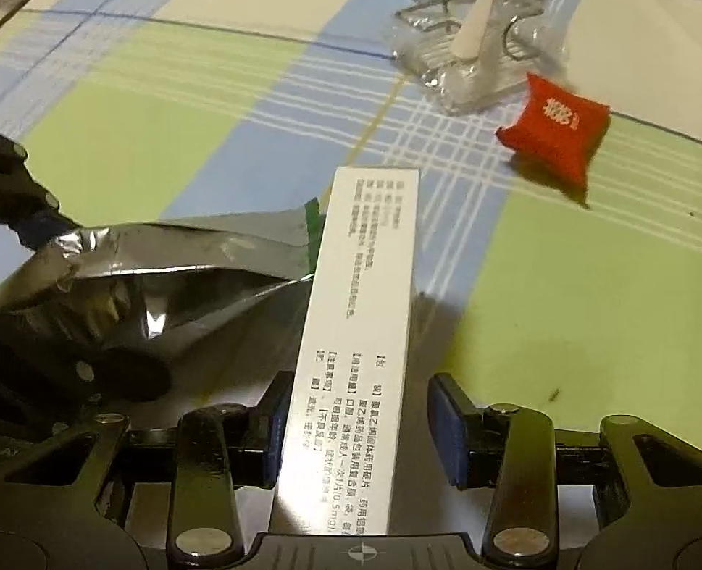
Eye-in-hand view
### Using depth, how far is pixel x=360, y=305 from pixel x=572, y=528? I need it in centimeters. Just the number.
10.0

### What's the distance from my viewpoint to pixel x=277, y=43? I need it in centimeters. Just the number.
31.5

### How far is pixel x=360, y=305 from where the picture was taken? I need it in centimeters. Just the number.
11.9

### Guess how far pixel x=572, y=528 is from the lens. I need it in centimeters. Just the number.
14.5

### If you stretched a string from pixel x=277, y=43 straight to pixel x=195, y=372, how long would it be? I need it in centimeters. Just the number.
21.6

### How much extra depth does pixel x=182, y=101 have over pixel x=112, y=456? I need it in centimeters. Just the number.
22.0

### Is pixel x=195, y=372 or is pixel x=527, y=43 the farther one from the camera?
pixel x=527, y=43

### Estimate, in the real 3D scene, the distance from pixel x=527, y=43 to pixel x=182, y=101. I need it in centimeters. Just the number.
19.6

